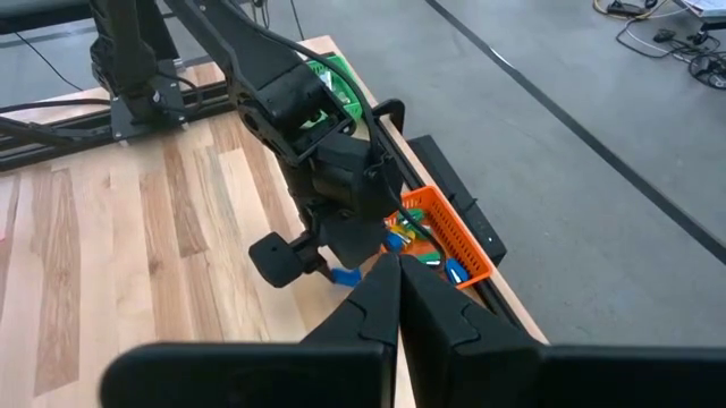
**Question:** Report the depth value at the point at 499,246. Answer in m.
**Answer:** 0.951 m

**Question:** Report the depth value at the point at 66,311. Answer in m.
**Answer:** 0.476 m

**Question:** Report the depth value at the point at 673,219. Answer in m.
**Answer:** 1.602 m

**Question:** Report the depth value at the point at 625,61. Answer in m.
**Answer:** 2.297 m

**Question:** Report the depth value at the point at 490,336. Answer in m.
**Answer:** 0.061 m

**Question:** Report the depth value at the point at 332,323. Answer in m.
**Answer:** 0.065 m

